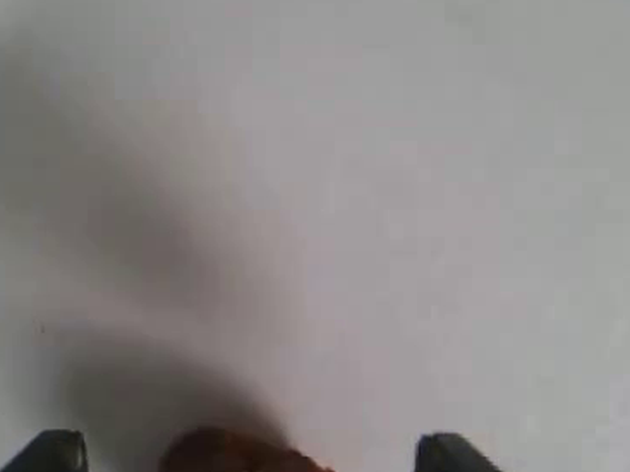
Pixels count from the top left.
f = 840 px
sensor-to-tray at column 390, row 138 distance - 141 millimetres
sensor-to-spot at pixel column 234, row 357 distance - 147 millimetres
sensor-to-spot at pixel column 213, row 297 distance - 144 millimetres
